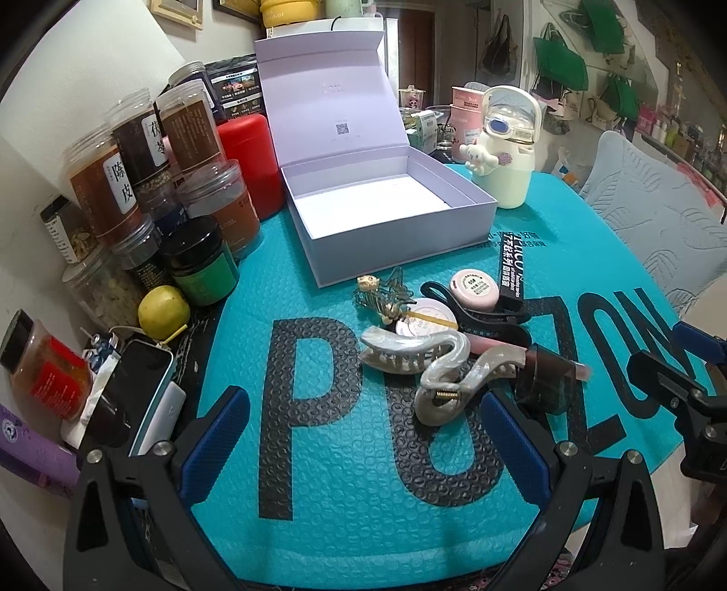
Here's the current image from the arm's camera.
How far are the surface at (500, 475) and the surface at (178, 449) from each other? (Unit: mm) 190
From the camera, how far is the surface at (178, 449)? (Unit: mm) 62
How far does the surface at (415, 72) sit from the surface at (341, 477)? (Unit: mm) 4254
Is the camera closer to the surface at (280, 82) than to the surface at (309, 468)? nope
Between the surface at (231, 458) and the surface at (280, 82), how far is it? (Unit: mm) 508
